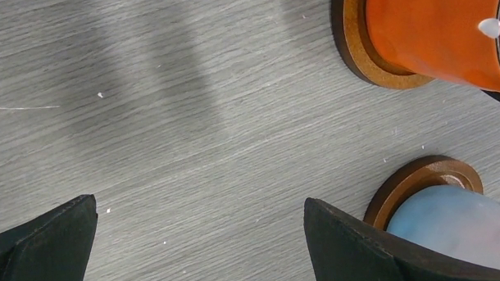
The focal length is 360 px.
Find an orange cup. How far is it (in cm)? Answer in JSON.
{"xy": [459, 15], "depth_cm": 14.9}
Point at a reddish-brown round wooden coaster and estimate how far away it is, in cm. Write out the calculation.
Location: (433, 170)
Endpoints: (368, 206), (471, 168)
Apparent span = sqrt((471 - 368)**2 + (206 - 168)**2) = 110 px
Real span ~ 8.9 cm
Depth = focal length * real span / apparent span = 360 * 8.9 / 110 = 29.1 cm
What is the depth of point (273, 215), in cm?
26.0
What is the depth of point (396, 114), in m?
0.255
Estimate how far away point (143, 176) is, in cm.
22.3
